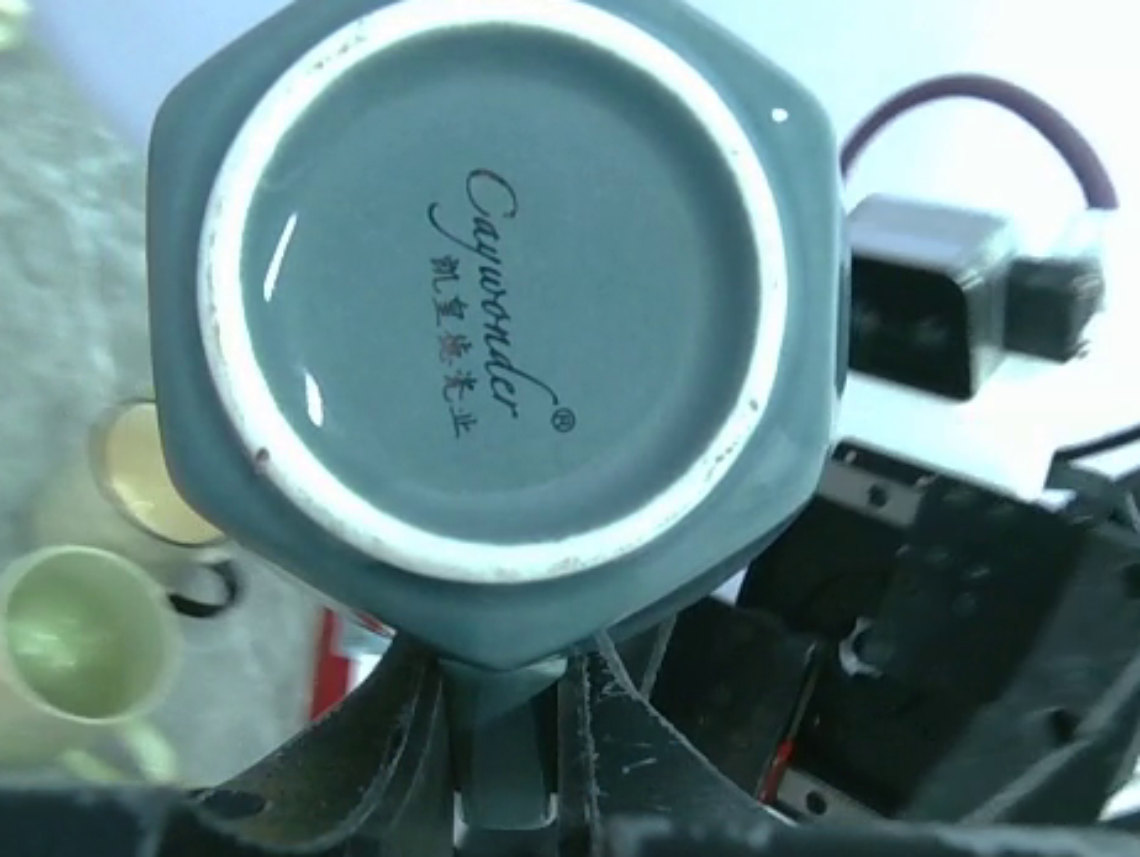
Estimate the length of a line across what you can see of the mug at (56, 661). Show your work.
Real size ≈ 10.2 cm
Opposite edges: (54, 761), (59, 546)
Size in pixels = √((59 - 54)² + (761 - 546)²) = 215 px
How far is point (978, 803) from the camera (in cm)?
17.9
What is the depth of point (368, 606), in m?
0.100
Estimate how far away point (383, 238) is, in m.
0.095
